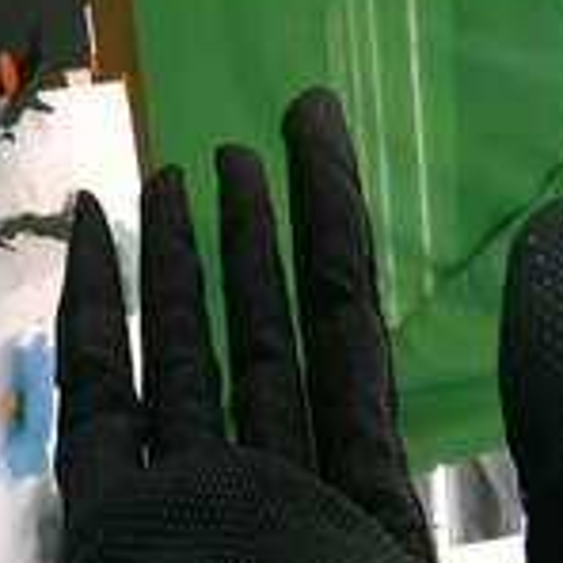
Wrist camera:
Input: The spot at pixel (62, 20) and the spot at pixel (28, 549): which is further from the camera?
Output: spot at pixel (62, 20)
Input: is the spot at pixel (97, 17) behind the spot at pixel (1, 363) depth-wise
Write 1 for yes and 0 for no.
Output: 1
Input: How far does the spot at pixel (28, 549) sit from the spot at pixel (97, 17)? [millimetres] Just the number.
Output: 281
Input: Does the camera see the spot at pixel (89, 32) from a shorter distance than the spot at pixel (62, 230)? Write 1 for yes and 0 for no.
Output: 0
Input: Give me the direct distance from the spot at pixel (62, 230) to the spot at pixel (1, 363). [millimetres] Just the number.
Output: 84
Input: the depth at the spot at pixel (127, 211)? [millimetres] Just the number.
Output: 416
